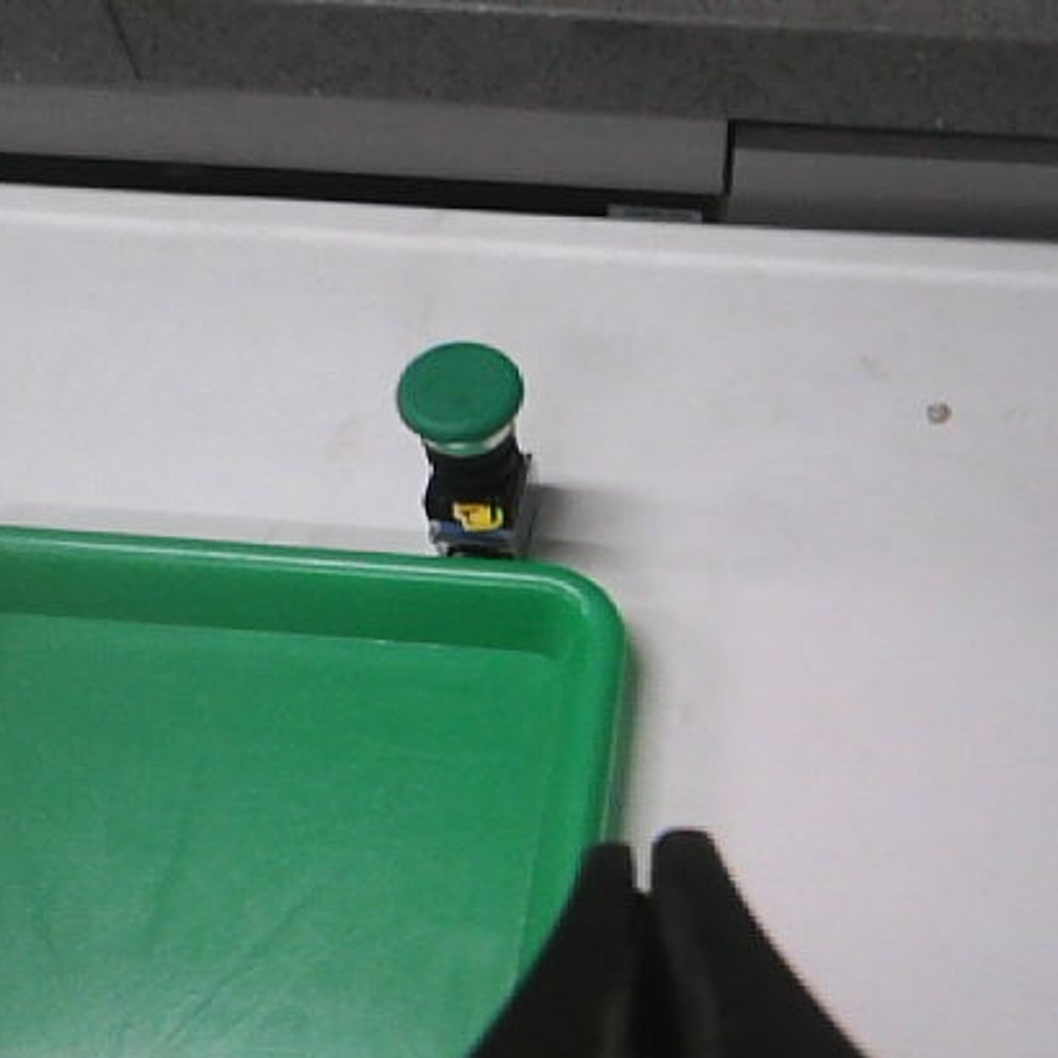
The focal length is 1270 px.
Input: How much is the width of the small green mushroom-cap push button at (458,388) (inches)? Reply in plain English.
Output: 1.4 inches
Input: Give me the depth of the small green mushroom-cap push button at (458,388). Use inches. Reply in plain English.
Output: 14.9 inches, roughly.
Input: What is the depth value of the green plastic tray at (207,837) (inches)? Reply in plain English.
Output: Maybe 15.1 inches.
